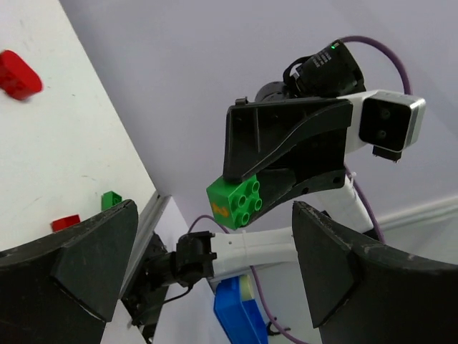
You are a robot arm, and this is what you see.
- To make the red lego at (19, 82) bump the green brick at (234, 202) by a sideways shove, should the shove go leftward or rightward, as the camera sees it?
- Rightward
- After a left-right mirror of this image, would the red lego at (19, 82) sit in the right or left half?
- Right
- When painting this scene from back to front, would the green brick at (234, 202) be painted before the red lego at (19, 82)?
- No
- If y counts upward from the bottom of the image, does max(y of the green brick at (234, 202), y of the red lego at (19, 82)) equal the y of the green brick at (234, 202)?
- No
